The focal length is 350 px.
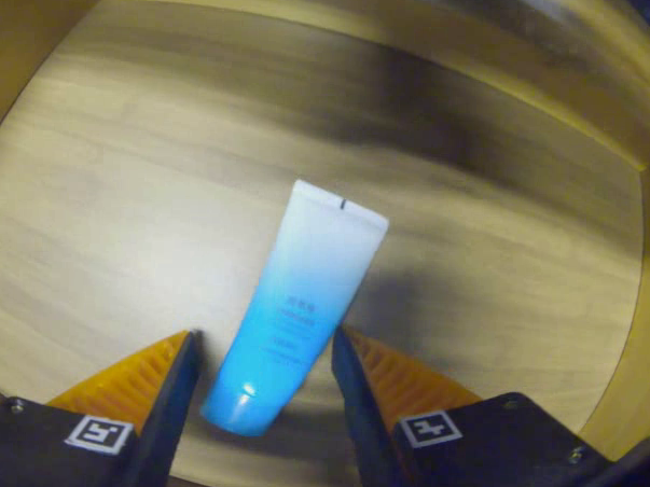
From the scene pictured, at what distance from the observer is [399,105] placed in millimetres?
183

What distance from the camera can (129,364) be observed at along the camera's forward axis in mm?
109

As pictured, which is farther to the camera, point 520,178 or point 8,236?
point 520,178

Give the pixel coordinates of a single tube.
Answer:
(293, 304)

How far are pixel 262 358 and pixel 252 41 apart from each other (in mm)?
196

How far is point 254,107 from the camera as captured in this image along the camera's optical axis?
0.17m

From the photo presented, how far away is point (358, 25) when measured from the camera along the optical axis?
176 millimetres

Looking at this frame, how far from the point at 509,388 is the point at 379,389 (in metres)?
0.13

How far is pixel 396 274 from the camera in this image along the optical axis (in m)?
0.17

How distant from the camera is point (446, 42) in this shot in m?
0.17

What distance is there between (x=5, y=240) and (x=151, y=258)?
97mm

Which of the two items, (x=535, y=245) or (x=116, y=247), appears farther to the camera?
(x=535, y=245)

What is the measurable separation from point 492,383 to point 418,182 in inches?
5.49

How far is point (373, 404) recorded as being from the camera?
0.315ft

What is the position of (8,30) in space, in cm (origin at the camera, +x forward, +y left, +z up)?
(10.2, 18.0, 13.9)

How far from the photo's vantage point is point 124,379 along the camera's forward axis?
0.321 ft

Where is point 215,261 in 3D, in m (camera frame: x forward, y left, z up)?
(0.160, 0.051, -0.010)

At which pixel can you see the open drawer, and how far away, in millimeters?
(173, 158), 162 millimeters
